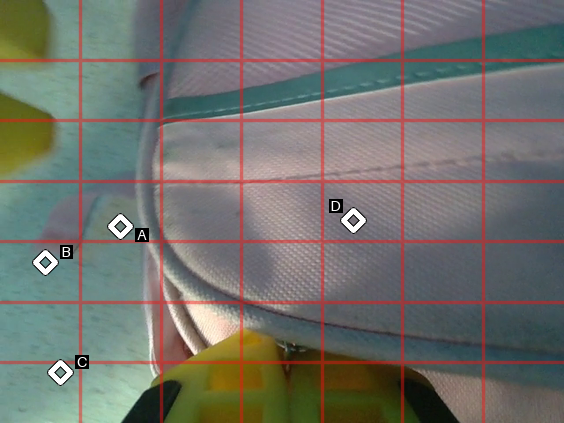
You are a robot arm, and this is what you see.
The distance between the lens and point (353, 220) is 8 cm.
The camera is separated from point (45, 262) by 23 cm.
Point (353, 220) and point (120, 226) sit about 20 cm from each other.
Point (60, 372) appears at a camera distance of 21 cm.
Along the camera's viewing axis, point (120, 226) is 23 cm out.
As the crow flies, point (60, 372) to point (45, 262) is 7 cm.
